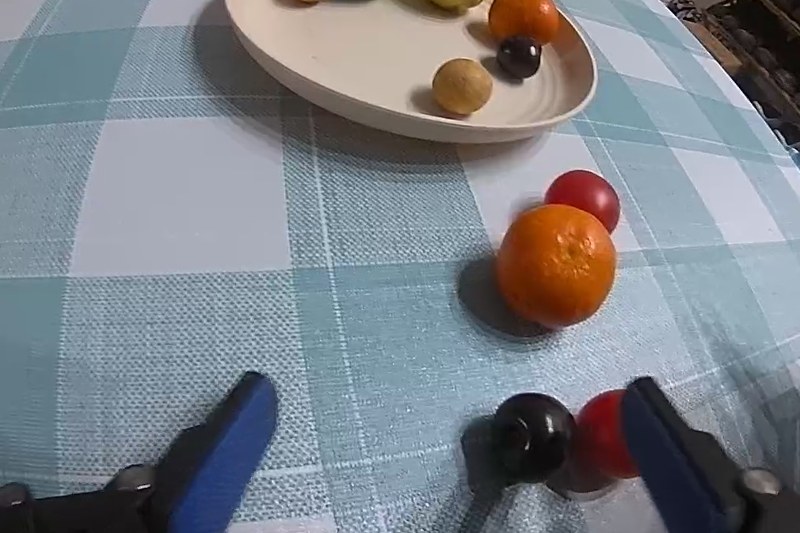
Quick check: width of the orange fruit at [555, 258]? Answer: 3.8 centimeters
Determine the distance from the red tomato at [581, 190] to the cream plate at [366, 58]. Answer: 12.1 centimeters
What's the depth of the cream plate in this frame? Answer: 22.2 centimeters
